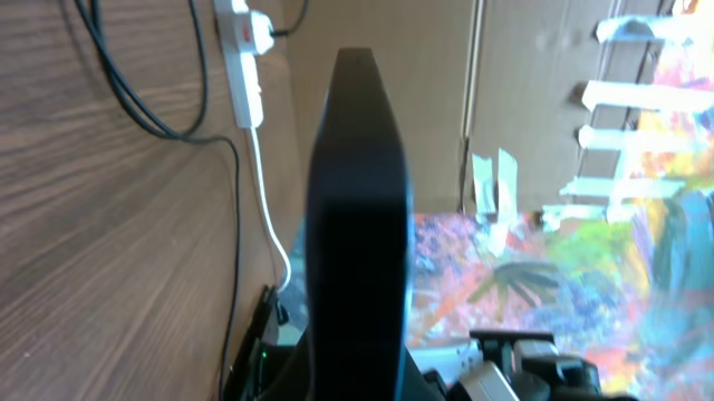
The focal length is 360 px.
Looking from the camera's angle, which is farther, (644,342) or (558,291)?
(644,342)

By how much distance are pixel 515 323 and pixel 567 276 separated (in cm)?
23.5

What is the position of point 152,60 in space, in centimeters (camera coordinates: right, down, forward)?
(-18.2, -12.5, 31.8)

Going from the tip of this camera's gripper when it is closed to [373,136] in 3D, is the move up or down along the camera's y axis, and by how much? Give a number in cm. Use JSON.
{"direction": "up", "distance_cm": 4.4}

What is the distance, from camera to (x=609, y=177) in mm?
1017

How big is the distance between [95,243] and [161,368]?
0.143m

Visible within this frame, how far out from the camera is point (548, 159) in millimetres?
988

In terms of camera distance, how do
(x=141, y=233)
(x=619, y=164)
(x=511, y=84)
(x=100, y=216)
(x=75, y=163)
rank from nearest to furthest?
(x=75, y=163), (x=100, y=216), (x=141, y=233), (x=511, y=84), (x=619, y=164)

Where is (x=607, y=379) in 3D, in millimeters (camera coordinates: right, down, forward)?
(949, 679, 1365)

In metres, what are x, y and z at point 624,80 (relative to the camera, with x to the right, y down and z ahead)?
(0.664, -0.301, 0.895)

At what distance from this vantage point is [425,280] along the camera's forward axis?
3.802 ft

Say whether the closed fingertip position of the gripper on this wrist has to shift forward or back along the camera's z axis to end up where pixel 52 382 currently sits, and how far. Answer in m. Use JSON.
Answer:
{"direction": "forward", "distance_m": 0.120}

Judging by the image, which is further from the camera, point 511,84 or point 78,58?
point 511,84

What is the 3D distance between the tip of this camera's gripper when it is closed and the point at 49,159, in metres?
0.227

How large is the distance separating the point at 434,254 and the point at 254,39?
84.2cm

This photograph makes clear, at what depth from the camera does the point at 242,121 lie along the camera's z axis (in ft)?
1.698

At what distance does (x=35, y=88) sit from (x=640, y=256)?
144.8cm

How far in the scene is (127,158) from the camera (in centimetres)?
28.5

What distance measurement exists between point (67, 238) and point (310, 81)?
0.736 meters

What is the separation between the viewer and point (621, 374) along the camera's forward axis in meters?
1.350

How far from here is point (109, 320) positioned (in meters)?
0.263

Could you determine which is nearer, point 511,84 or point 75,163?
point 75,163

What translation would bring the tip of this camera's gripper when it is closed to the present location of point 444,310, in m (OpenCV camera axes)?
(0.291, 0.333, 1.121)

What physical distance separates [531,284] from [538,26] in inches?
30.48

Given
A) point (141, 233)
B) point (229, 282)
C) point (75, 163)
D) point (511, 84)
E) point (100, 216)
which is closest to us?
point (75, 163)

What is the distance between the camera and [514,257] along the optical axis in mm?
1129

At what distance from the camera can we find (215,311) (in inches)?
17.31
